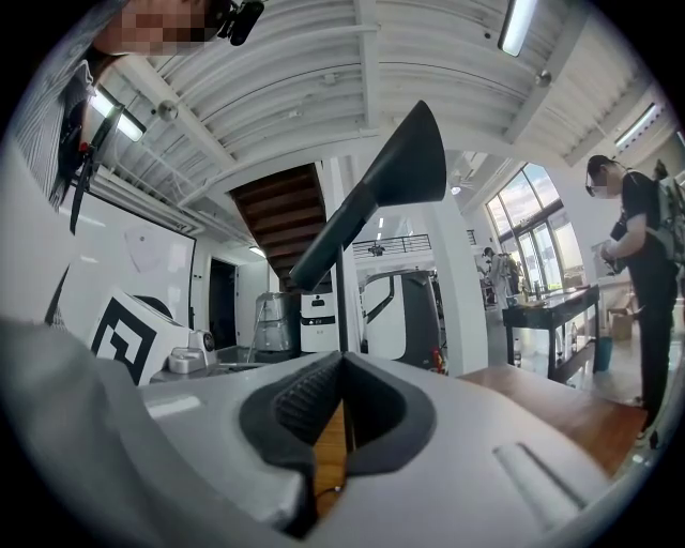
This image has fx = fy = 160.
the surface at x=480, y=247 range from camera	5.95 m
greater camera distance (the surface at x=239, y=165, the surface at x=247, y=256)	the surface at x=247, y=256
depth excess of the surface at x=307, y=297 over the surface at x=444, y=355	0.74 m
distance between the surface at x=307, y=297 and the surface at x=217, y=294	2.77 m
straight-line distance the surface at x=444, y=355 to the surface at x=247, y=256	4.63 m
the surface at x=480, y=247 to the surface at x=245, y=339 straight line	9.28 m
